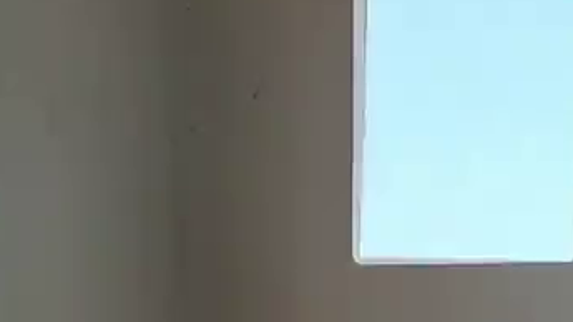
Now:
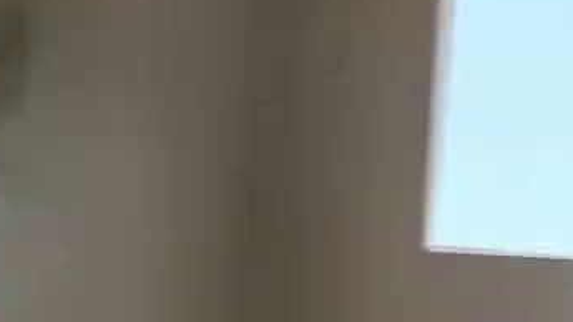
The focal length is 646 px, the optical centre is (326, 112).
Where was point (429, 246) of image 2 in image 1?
[360, 258]
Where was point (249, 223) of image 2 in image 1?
[181, 248]
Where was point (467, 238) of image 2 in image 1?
[394, 248]
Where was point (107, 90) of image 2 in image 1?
[31, 125]
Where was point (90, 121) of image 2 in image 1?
[16, 157]
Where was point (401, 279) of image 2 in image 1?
[333, 294]
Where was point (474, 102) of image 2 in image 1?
[391, 117]
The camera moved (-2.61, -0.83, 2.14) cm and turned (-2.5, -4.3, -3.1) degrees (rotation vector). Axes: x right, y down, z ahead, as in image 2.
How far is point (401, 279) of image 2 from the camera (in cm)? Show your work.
Match in image 1: (333, 294)
Lens distortion: small
Corrected for the turn = (333, 294) rotated by (2.5, 4.3, 3.1) degrees = (372, 266)
Disparity in x = 372 - 401 = -29 px
Pixels from centre = 372 - 326 = 46 px
Depth = (focal length × move right - pixels from centre × move ahead) / disparity = (646 × (-2.61) - 46 × 2.14) / (-29) = (-1686.06 - 98.44) / (-29) = -1784.5 / (-29) = 61.5 cm
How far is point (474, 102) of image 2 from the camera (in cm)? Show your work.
Match in image 1: (391, 117)
Lens distortion: small
Corrected for the turn = (391, 117) rotated by (2.5, 4.3, 3.1) degrees = (441, 94)
Disparity in x = 441 - 474 = -33 px
Pixels from centre = 441 - 326 = 115 px
Depth = (focal length × move right - pixels from centre × move ahead) / disparity = (646 × (-2.61) - 115 × 2.14) / (-33) = (-1686.06 - 246.1) / (-33) = -1932.16 / (-33) = 58.6 cm
